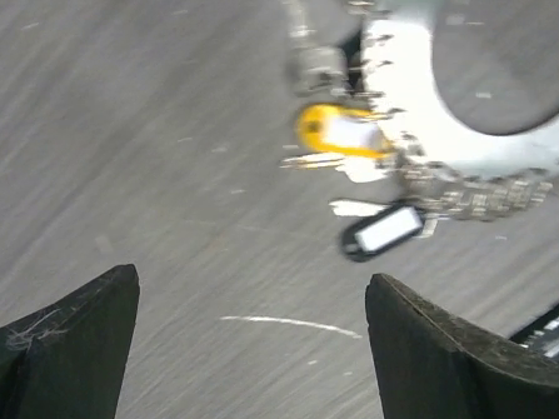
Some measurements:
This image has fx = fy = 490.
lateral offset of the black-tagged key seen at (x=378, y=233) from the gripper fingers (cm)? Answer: 6.5 to the right
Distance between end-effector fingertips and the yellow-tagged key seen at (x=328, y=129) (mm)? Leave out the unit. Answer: 109
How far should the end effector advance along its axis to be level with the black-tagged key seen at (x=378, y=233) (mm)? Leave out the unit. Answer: 76
